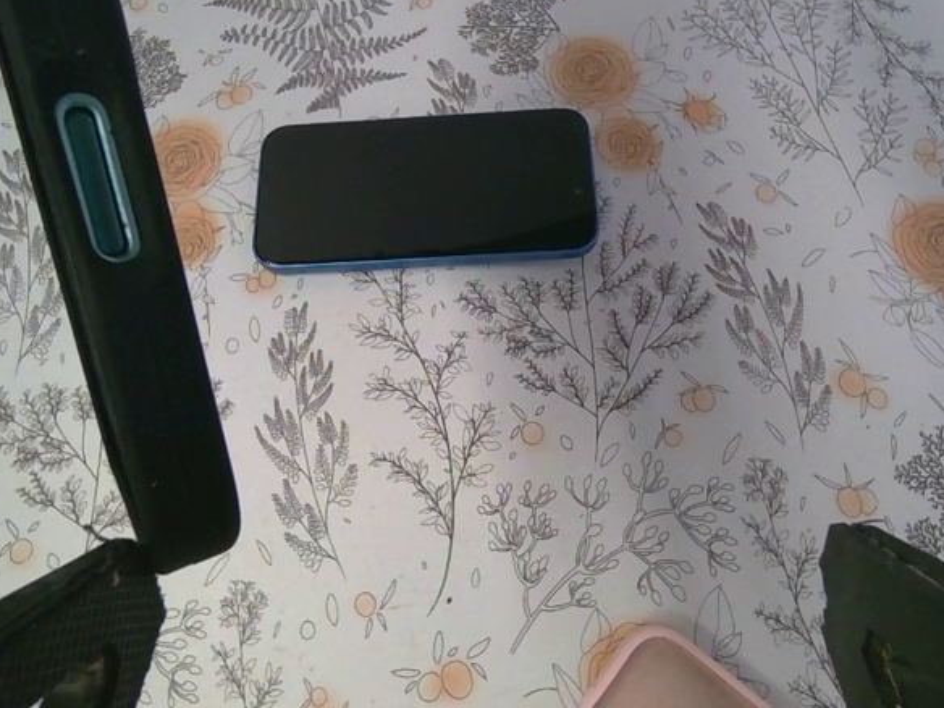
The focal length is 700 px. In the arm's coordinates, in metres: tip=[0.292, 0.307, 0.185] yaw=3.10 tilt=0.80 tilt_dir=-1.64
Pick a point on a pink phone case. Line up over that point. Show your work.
Pink phone case: at (661, 674)
Where the gripper would land: (486, 579)
Error right in the image ≈ 0.061 m
Error up in the image ≈ -0.031 m
Image right, in the arm's axes = (cos(yaw), sin(yaw)) = (cos(3.10), sin(3.10)) = (-0.999, 0.042)
Image up, in the arm's axes = (-sin(yaw), cos(yaw)) = (-0.042, -0.999)
Move = error right × image right + error up × image up = 0.061 × (-0.999, 0.042) + (-0.031) × (-0.042, -0.999) = (-0.060, 0.034) m
New position = tip + move = (0.292, 0.307) + (-0.060, 0.034) = (0.232, 0.341) m
Length of the move = √((-0.060)² + 0.034²) = 0.069 m
Lined up to begin with (within 0.02 m)? 0.069 ≥ 0.02, so no
